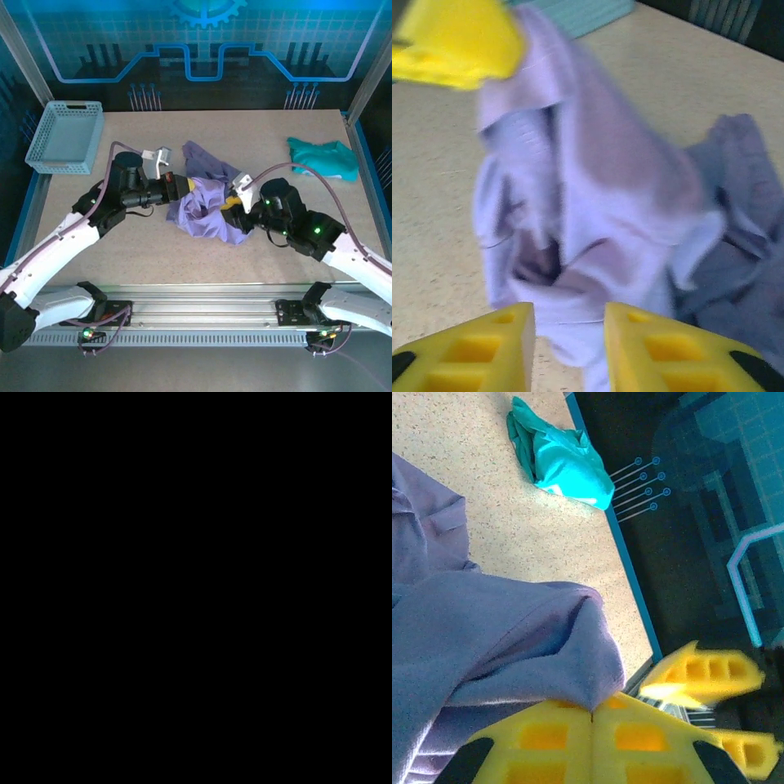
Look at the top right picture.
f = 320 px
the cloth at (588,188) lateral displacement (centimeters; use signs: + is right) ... 0.7
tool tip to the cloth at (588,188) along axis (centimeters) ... 4.3
